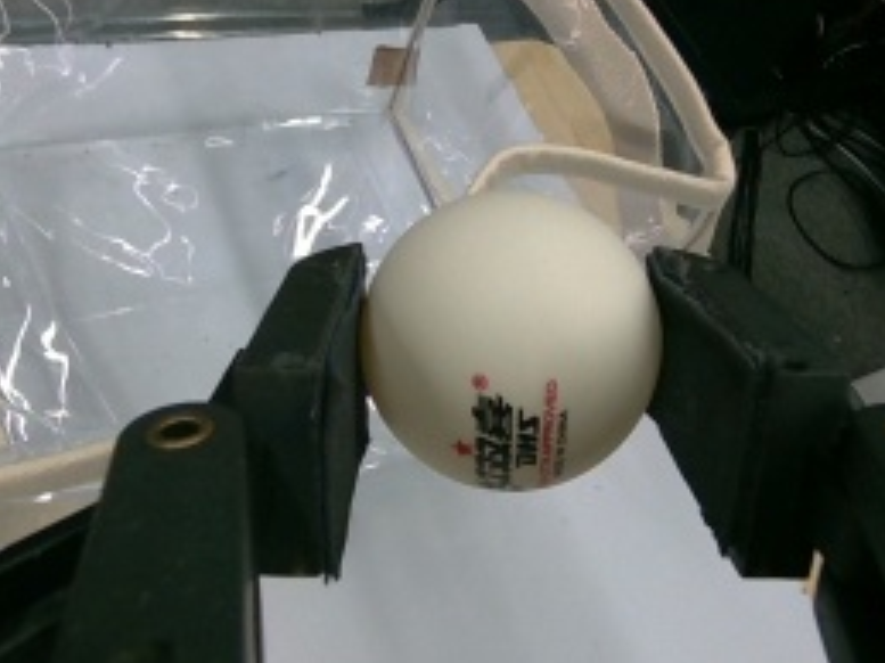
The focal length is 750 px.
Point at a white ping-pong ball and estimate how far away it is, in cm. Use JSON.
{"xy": [510, 312], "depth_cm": 8.3}
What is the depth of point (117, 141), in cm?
38.2
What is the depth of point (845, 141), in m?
1.750
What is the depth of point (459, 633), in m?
0.308
